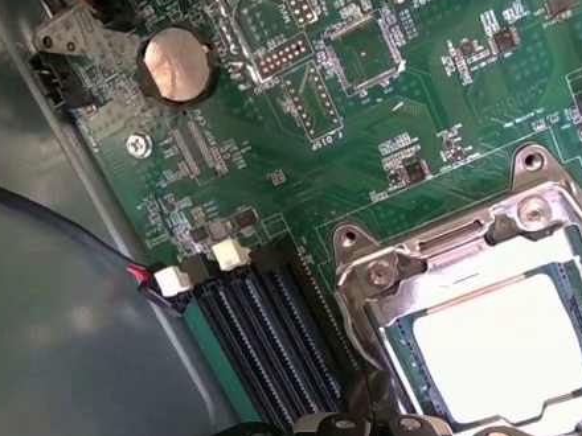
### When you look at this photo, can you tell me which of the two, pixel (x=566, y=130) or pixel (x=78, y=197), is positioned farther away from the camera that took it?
Pixel (x=78, y=197)

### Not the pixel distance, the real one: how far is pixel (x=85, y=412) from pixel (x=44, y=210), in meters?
0.054 meters

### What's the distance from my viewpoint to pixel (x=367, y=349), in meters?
0.161 meters

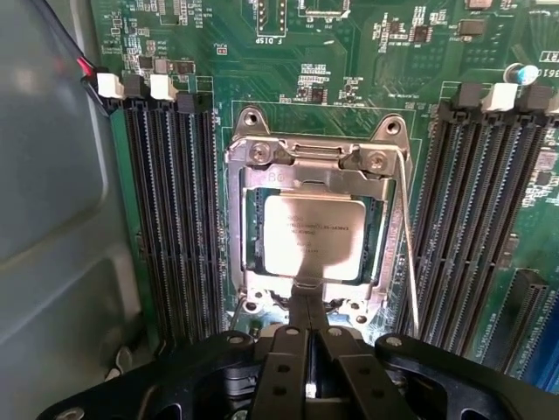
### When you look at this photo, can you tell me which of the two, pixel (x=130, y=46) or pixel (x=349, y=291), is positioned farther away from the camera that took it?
Pixel (x=349, y=291)

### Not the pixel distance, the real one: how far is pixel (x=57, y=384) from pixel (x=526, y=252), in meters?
0.208 meters

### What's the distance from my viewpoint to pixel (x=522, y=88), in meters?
0.111 meters

